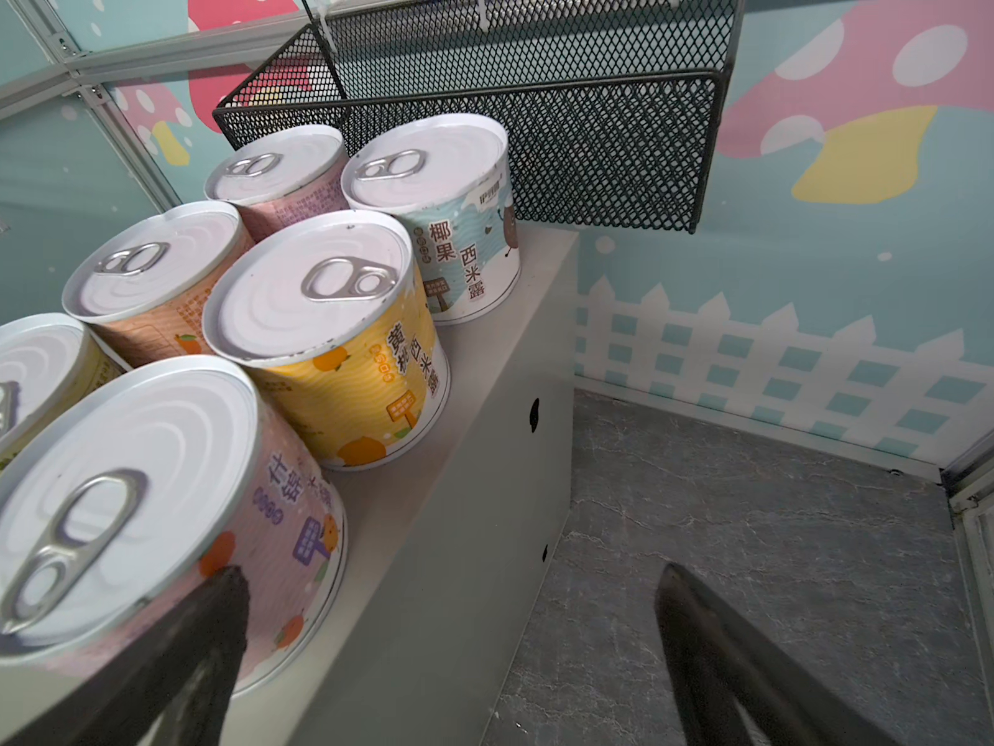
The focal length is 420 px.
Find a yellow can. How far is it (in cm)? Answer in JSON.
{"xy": [317, 312], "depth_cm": 13.3}
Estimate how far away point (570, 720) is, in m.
0.370
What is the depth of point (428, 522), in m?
0.154
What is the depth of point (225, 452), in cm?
10.3
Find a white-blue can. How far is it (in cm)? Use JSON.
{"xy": [429, 172], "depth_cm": 17.6}
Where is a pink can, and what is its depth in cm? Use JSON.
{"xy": [168, 483], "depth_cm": 10.1}
